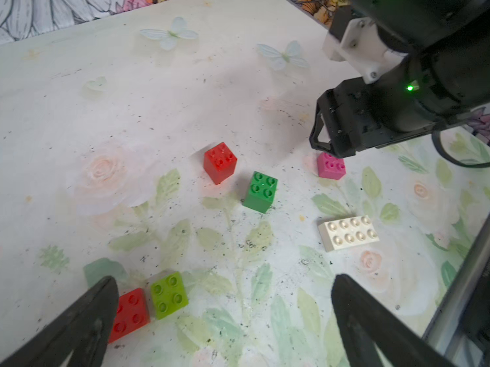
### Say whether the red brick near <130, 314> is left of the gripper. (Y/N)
Y

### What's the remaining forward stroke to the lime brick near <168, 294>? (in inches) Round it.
Around 3 inches to go.

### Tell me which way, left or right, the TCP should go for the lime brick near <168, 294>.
The lime brick near <168, 294>? left.

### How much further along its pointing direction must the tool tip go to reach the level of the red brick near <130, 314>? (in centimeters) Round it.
The red brick near <130, 314>: 6 centimeters.

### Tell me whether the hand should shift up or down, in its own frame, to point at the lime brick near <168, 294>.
Move the gripper down.

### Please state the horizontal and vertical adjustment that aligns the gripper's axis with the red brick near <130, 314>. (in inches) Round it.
Shift 4 inches left and 5 inches down.

